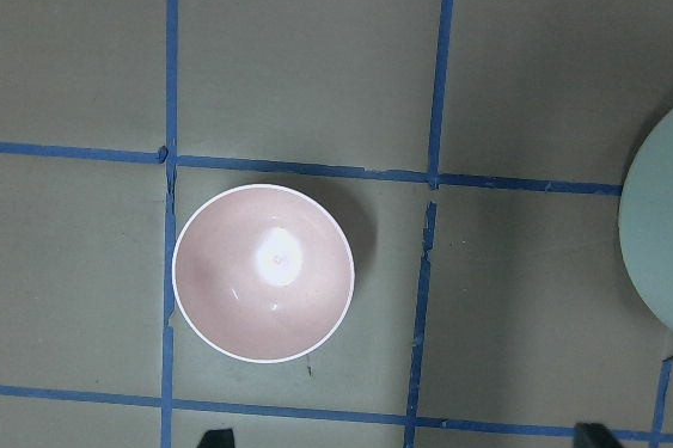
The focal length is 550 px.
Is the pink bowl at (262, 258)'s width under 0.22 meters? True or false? true
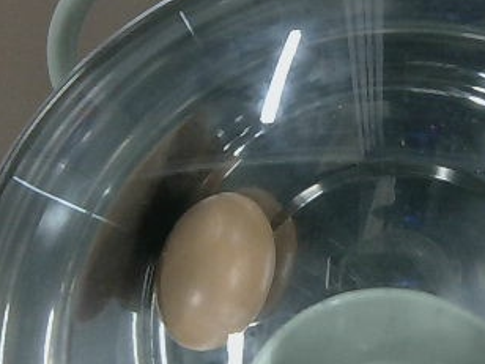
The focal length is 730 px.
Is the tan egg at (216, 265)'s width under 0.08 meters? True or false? true
